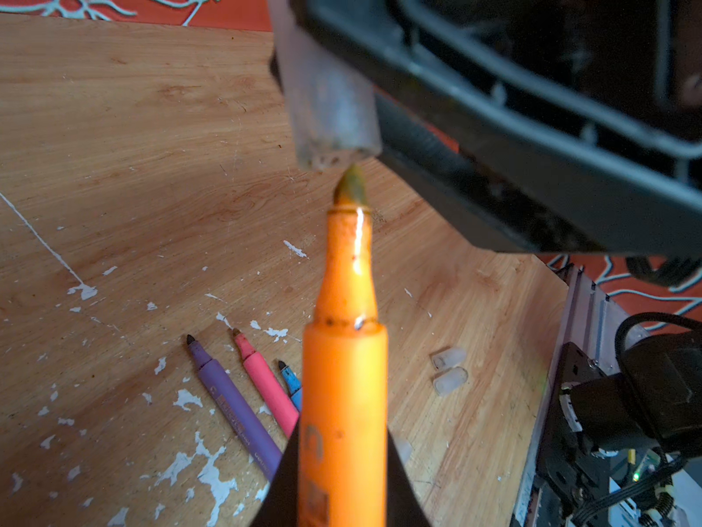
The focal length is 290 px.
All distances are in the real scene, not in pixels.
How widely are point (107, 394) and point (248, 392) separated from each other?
0.089 meters

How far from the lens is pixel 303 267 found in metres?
0.305

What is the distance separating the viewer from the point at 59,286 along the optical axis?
201 mm

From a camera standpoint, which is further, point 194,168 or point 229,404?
point 194,168

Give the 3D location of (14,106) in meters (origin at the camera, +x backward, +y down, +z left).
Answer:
(-0.255, -0.138, 0.319)

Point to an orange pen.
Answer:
[345, 365]

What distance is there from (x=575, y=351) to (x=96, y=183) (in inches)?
23.01

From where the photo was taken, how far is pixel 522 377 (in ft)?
1.173

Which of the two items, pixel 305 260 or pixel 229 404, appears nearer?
pixel 229 404

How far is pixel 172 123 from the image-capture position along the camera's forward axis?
0.330 meters

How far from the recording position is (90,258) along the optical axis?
220mm

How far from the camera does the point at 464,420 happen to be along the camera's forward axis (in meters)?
0.293

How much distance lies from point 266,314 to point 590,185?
0.245 metres

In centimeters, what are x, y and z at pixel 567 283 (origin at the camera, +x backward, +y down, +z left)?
(-53.8, 3.2, -37.4)

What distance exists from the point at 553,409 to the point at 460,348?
5.05 inches

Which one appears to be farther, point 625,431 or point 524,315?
point 524,315

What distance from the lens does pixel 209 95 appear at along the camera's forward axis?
38.7 centimetres

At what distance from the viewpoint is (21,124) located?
250 millimetres
